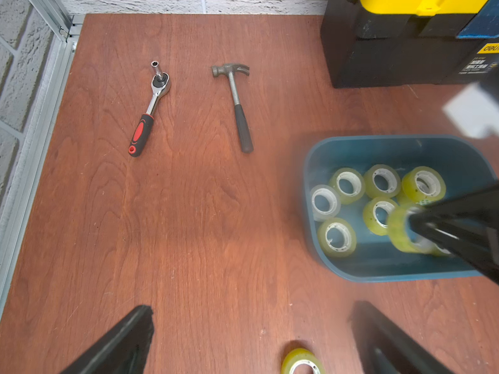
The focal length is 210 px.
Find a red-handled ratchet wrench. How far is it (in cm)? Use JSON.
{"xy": [160, 84], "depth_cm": 36.4}
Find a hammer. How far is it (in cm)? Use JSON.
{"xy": [228, 69], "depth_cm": 38.0}
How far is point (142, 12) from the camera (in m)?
0.461
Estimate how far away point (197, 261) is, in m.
0.287
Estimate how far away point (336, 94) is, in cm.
38.9
